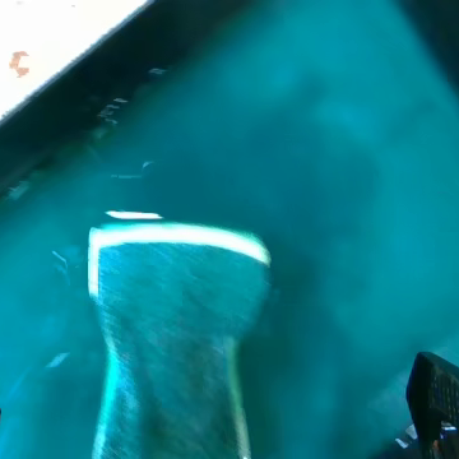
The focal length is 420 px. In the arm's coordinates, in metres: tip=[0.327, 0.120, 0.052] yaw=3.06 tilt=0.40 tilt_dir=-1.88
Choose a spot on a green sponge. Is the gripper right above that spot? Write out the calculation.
Green sponge: pixel (171, 318)
Going straight down, the gripper lands at: (186, 312)
Offset right in the picture: about -0.006 m
Offset up in the picture: about -0.001 m
Picture right, in the arm's axes = (cos(yaw), sin(yaw)) = (cos(3.06), sin(3.06)) = (-0.997, 0.082)
Picture up, in the arm's axes = (-sin(yaw), cos(yaw)) = (-0.082, -0.997)
Move = offset right * picture right + offset up * picture up = -0.006 * (-0.997, 0.082) + (-0.001) * (-0.082, -0.997) = (0.006, 0.001) m
New position = tip + move = (0.327, 0.120) + (0.006, 0.001) = (0.333, 0.121) m
Length of the move = sqrt(0.006^2 + 0.001^2) = 0.006 m
Lined up (within 0.02 m)? 0.006 < 0.02, so yes
